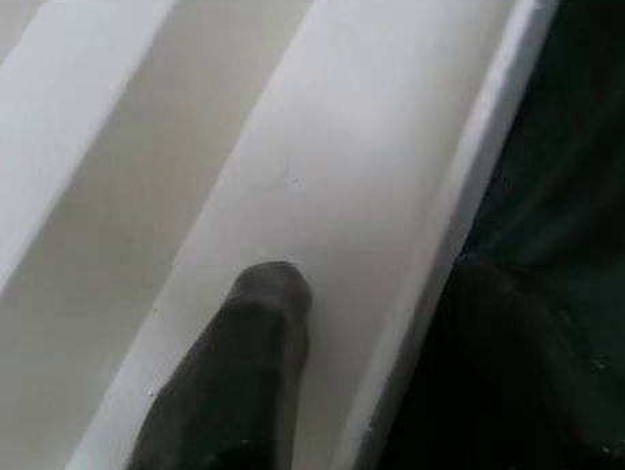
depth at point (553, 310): 7.0 cm.
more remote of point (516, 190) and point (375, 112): Point (375, 112).
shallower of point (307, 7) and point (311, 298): Point (311, 298).
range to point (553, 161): 10.6 cm.
